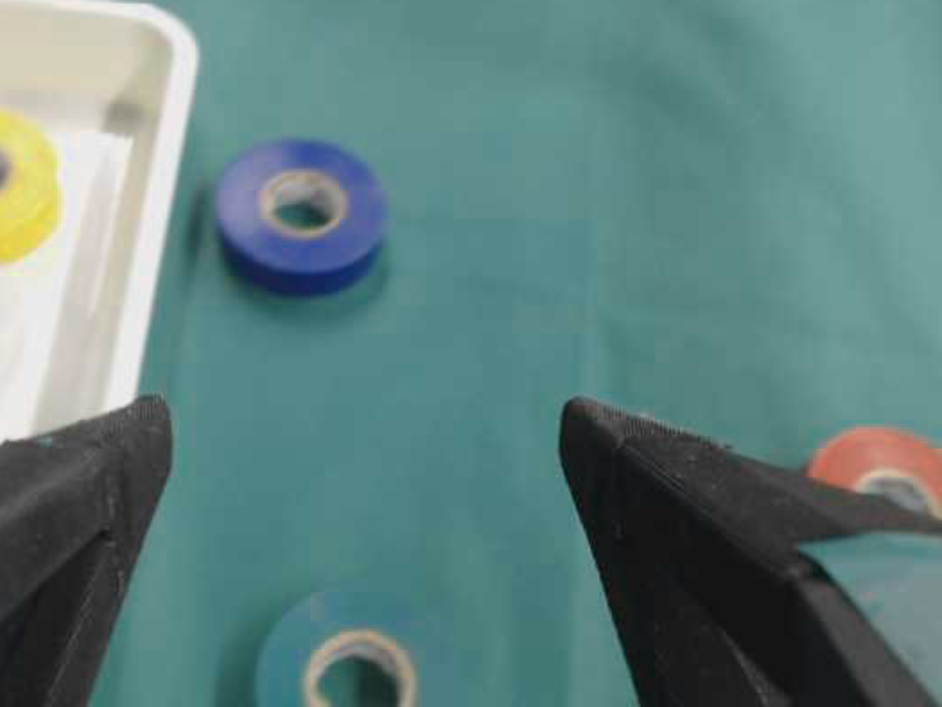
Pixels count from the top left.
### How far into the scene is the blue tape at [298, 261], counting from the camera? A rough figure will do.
Around 481 mm.

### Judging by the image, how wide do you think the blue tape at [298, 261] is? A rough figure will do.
Around 72 mm.

